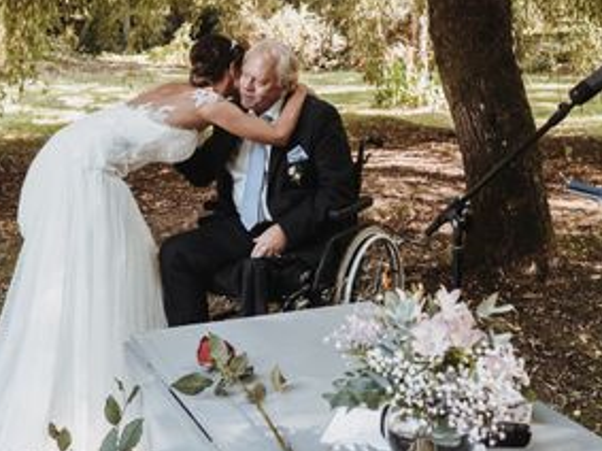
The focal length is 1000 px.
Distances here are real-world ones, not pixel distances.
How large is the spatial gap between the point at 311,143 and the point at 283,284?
56 cm

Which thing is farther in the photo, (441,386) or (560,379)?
(560,379)

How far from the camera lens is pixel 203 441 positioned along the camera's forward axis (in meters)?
2.24

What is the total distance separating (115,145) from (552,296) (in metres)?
2.71

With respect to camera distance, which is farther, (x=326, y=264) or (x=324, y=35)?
(x=324, y=35)

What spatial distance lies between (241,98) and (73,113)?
916 cm

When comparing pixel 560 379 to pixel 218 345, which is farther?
pixel 560 379

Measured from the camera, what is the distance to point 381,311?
2.18 meters

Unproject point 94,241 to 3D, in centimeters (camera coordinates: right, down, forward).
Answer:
(-74, 6, 356)

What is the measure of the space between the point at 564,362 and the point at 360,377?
8.95ft

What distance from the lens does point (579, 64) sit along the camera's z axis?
8737 millimetres

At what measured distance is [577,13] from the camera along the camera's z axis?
25.0 ft

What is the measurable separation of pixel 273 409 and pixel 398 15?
32.3ft

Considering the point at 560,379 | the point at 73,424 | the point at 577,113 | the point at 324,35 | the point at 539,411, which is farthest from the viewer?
the point at 324,35

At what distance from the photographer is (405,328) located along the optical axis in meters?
2.10

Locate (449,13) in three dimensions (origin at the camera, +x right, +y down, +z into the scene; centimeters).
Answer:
(79, -112, 527)

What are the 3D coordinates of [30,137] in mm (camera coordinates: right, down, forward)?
(-2993, -978, 10955)

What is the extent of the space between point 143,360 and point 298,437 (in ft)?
2.19

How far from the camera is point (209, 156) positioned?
4131 millimetres

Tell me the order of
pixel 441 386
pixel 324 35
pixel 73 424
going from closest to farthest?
1. pixel 441 386
2. pixel 73 424
3. pixel 324 35

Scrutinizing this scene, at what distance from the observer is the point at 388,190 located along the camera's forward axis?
816cm

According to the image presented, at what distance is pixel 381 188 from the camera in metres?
8.26

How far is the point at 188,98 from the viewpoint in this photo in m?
3.83
